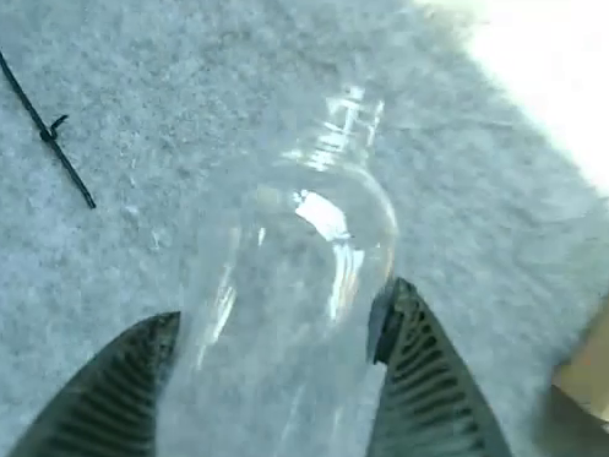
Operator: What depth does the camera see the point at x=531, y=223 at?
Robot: 216 millimeters
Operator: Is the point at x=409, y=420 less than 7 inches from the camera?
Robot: yes
